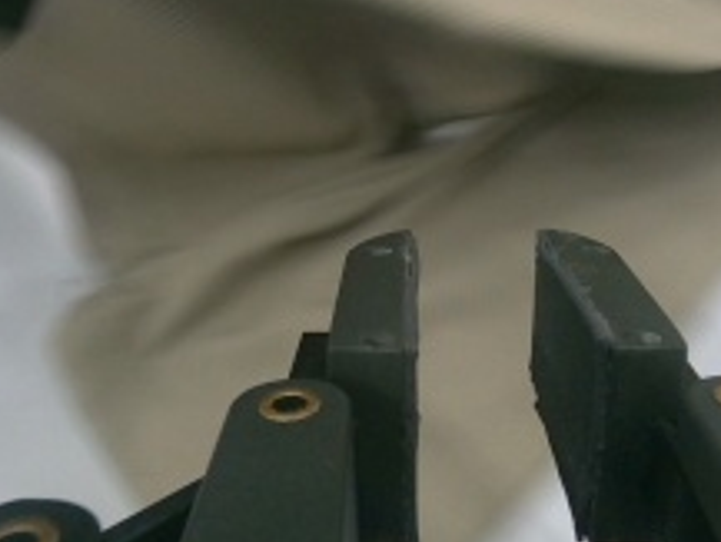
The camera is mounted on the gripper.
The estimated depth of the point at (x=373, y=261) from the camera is 98 millimeters.
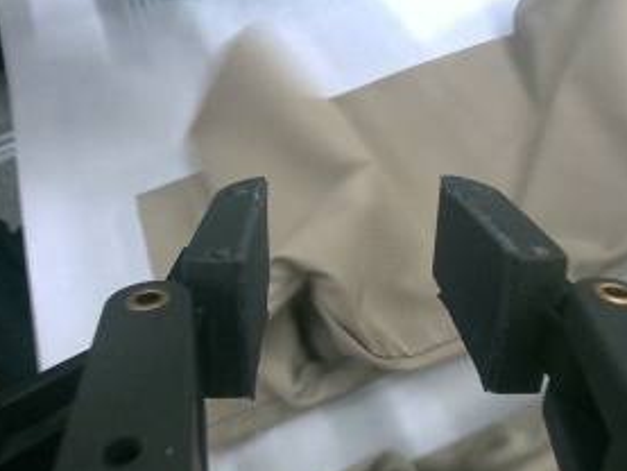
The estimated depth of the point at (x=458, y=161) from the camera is 202 millimeters.
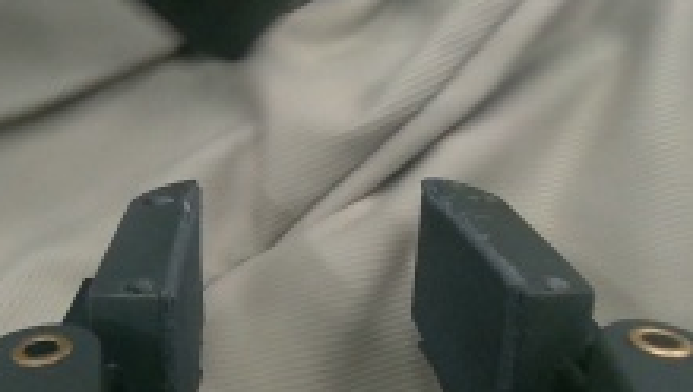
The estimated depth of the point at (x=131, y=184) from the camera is 143 millimeters.
